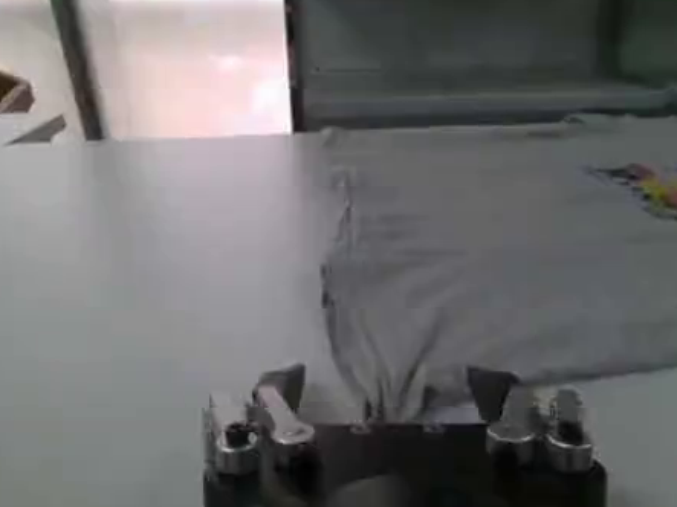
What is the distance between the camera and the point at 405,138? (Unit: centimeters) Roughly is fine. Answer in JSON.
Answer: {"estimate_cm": 62}
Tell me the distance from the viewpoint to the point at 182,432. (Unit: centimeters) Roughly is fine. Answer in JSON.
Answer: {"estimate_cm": 21}
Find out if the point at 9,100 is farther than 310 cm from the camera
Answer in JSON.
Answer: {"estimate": false}
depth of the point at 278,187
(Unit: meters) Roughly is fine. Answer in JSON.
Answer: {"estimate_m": 0.47}
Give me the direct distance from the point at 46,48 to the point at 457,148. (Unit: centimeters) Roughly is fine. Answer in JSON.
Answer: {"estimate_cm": 160}
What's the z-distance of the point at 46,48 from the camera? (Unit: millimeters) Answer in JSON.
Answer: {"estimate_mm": 1635}
